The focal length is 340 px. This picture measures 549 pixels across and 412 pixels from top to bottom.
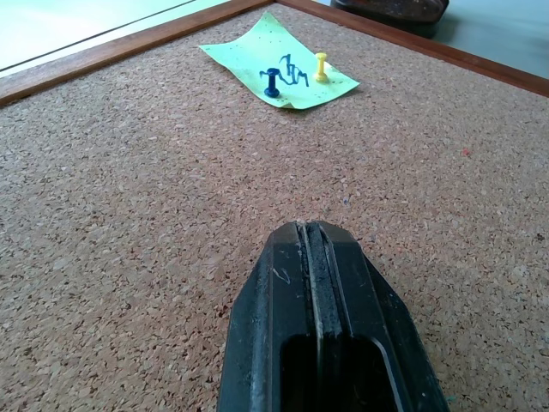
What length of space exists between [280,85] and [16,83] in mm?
124

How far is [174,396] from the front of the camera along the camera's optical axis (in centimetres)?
7.9

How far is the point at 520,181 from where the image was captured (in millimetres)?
139

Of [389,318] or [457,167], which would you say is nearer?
[389,318]

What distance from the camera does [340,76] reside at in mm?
183

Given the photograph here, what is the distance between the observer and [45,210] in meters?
0.111

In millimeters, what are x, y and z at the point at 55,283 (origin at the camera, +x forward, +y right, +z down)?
(95, -63, 22)

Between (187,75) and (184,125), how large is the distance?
44 millimetres

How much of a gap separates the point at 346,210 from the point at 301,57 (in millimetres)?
114

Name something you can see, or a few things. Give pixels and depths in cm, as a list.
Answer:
- note [279, 64]: 18.7 cm

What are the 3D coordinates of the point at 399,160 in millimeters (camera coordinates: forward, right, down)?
(142, 53, -20)

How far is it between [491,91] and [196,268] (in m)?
0.188

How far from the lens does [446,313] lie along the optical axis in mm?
98

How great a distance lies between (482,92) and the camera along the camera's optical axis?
7.31 inches

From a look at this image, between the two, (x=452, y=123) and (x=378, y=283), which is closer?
(x=378, y=283)

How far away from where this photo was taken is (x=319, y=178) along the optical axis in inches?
5.18

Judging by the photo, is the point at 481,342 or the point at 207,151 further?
the point at 207,151

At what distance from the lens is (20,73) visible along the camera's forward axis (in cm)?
15.9
